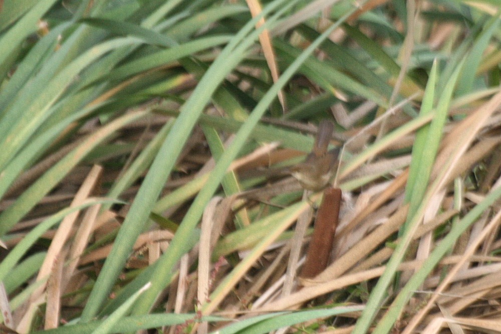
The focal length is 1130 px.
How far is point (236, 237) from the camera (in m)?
1.581
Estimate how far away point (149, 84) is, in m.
1.771
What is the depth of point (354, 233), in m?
1.575
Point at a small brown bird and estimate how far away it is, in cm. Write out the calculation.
Location: (318, 161)
Edge pixels: (308, 189), (331, 122)
Apparent size = sqrt((331 - 308)^2 + (189 - 122)^2) = 71 px
True size: about 10.0 cm
Distance = focal length * true size / apparent size = 1130 * 10.0 / 71 = 159.2 cm
